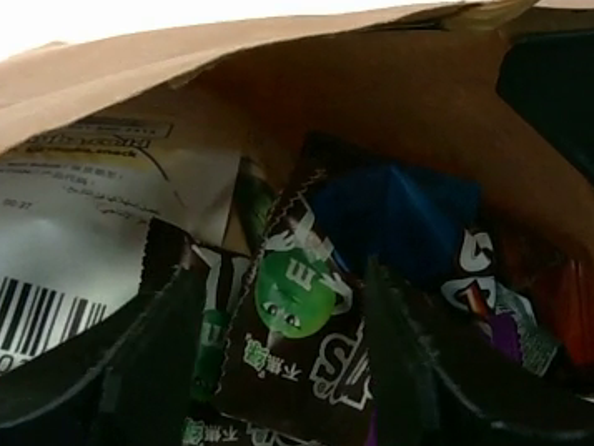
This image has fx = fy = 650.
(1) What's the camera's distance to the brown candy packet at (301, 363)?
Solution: 147 mm
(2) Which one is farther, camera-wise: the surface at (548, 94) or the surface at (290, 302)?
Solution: the surface at (290, 302)
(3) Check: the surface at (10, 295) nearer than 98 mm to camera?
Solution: no
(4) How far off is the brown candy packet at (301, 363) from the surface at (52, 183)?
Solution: 69 mm
